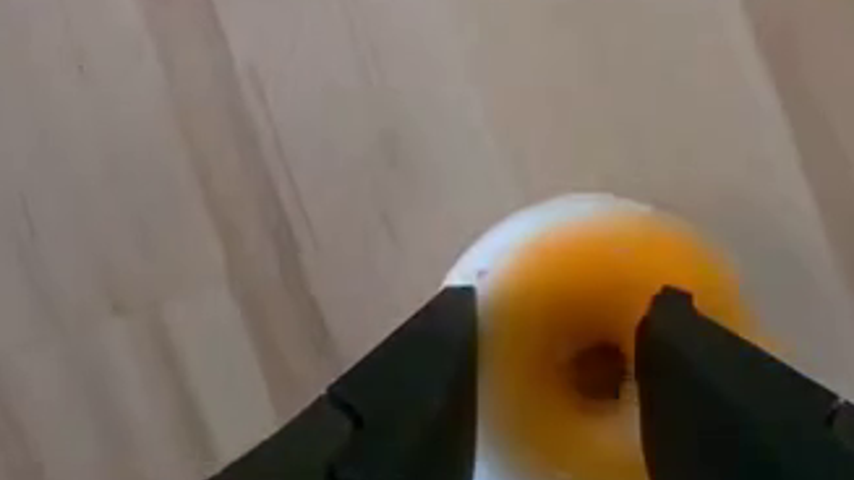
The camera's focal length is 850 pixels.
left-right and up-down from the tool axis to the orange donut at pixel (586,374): Right 0.001 metres, then down 0.003 metres
